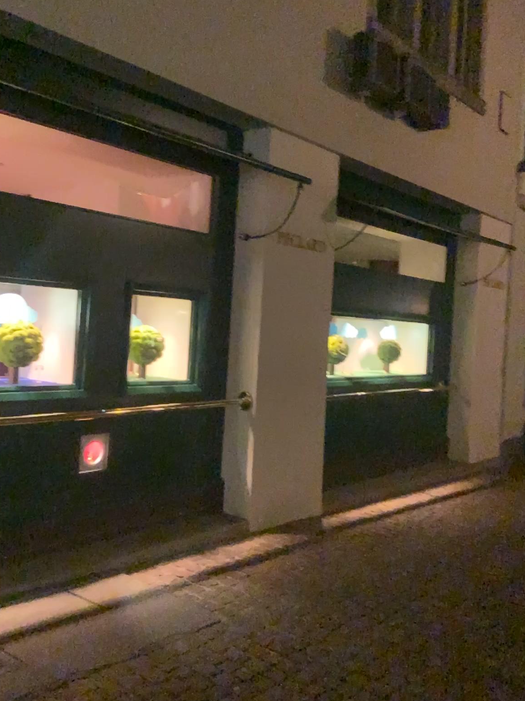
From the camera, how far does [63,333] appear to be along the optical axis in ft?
15.5

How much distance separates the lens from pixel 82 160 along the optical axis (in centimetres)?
475

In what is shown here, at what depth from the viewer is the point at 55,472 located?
4555 mm

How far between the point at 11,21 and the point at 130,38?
810mm

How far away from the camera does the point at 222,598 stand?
4238mm

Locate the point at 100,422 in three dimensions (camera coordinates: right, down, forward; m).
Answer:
(-1.06, 0.47, 4.78)

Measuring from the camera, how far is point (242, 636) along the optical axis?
12.4 ft

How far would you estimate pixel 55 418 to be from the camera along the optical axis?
14.7ft

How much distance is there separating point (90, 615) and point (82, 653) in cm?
41

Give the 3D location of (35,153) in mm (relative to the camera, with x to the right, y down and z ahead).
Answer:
(-1389, -1204, 4404)

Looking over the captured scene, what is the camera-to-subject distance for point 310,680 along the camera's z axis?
3.39m

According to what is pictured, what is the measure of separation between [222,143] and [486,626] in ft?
10.9

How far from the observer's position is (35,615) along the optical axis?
12.2 ft

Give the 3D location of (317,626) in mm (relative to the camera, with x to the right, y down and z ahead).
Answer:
(298, 1486, 3995)

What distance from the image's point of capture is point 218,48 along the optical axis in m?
4.84

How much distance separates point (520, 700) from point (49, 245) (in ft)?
11.4
